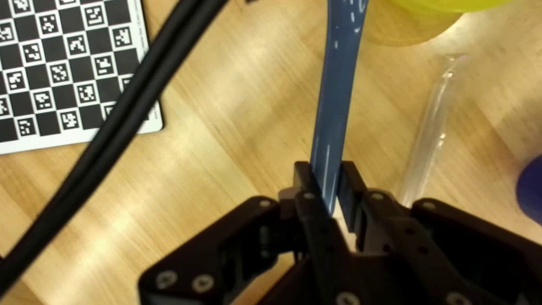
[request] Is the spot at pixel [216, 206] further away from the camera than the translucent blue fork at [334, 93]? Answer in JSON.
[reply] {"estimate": true}
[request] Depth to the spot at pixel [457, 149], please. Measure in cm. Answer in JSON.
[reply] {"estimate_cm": 25.8}
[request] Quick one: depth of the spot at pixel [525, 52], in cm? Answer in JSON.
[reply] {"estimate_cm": 24.5}
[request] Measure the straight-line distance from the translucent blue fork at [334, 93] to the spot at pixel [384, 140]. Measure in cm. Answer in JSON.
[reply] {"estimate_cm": 13.2}
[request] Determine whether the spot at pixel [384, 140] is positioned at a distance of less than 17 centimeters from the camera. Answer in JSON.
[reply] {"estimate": false}
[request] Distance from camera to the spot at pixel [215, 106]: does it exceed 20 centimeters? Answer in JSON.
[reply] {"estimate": true}
